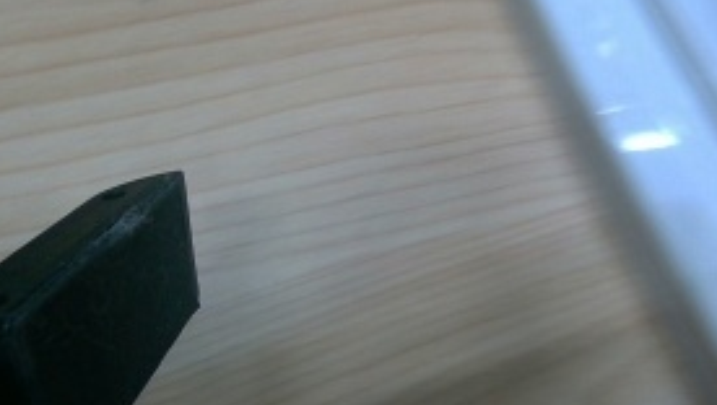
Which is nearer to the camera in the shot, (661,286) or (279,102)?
(661,286)

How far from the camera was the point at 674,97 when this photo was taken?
0.147m

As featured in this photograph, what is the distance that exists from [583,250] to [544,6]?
7.7cm

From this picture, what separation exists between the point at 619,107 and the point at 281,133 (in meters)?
0.090

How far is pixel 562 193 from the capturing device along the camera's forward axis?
0.446 ft

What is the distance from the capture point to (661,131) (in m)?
0.142

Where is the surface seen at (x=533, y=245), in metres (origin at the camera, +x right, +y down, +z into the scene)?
(0.042, 0.010, 0.131)

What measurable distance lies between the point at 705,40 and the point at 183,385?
0.545ft

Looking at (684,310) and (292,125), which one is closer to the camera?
(684,310)

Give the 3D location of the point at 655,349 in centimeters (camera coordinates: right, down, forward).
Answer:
(6.6, 3.3, 12.0)

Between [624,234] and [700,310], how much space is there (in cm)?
2.3

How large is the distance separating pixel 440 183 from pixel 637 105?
2.37 inches

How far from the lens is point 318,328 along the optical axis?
0.124 meters

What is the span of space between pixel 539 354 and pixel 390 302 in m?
0.034

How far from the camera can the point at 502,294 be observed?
126mm

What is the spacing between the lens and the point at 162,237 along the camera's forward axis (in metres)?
0.080

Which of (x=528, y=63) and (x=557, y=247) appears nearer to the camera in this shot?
(x=557, y=247)

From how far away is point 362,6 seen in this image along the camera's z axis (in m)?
0.162

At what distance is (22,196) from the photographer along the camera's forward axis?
139mm

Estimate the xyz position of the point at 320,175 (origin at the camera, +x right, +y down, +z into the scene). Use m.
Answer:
(-0.009, -0.007, 0.140)

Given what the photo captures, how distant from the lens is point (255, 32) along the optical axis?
15.8 centimetres
